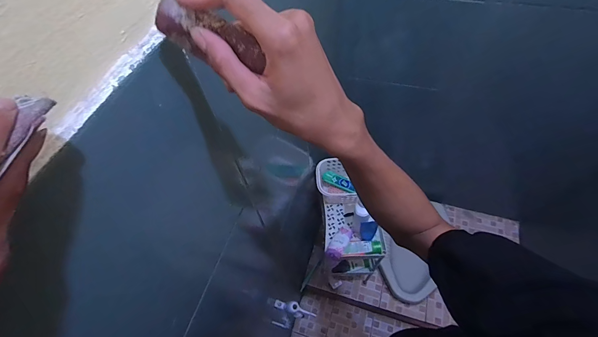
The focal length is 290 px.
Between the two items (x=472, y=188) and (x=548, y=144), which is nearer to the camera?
(x=548, y=144)

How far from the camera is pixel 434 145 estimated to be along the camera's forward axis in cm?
166.9

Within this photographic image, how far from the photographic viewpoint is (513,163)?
145.8 cm

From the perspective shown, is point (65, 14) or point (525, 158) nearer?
point (65, 14)

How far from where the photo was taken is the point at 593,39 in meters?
1.012

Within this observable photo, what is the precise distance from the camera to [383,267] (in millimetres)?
1408

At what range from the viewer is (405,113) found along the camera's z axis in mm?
1631

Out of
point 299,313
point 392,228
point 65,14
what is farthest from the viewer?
point 299,313

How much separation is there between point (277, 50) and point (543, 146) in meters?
1.599

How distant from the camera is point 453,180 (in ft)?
5.496

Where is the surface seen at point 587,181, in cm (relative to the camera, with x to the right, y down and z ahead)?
(123.8, 5.7, 125.3)

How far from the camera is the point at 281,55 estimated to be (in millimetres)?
189

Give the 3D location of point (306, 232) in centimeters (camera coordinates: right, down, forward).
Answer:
(3.7, 31.9, 145.9)

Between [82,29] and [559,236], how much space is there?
1943 mm

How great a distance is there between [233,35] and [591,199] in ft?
5.625

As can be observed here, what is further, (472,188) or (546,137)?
(472,188)

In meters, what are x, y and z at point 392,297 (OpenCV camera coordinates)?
(0.448, 0.614, 1.390)

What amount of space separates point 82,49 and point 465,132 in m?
1.667

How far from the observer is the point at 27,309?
0.588ft

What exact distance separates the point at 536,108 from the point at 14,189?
1.638 metres

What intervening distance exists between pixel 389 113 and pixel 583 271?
120.3cm

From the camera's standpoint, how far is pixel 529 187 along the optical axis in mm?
1456

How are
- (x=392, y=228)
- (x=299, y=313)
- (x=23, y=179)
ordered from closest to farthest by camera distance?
(x=23, y=179)
(x=392, y=228)
(x=299, y=313)
